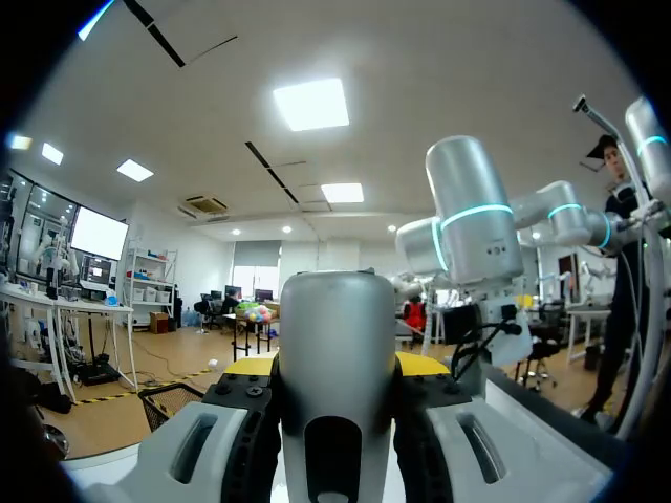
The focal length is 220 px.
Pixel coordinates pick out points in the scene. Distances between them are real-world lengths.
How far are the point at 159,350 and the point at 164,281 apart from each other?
2044 millimetres

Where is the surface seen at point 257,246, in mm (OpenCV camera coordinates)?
(-2114, -319, 5355)

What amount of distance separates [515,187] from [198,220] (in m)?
6.324

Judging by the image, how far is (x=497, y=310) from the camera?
0.589 feet

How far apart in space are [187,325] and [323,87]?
5347 mm

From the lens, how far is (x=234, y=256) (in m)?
5.393

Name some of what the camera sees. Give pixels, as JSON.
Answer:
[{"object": "probe", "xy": [336, 356]}]

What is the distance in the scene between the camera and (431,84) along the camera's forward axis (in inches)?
51.34

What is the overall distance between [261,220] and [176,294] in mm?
2629

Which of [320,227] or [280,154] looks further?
[320,227]

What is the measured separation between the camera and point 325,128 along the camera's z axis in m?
1.997

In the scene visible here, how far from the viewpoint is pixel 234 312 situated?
14.546 ft

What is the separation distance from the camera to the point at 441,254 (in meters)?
0.350

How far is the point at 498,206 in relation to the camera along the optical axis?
0.197m

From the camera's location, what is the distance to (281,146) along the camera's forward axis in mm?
2255

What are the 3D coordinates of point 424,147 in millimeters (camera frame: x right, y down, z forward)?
(959, -1293, 2194)

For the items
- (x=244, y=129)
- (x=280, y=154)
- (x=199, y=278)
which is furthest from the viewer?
(x=199, y=278)

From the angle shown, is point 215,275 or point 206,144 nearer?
point 206,144
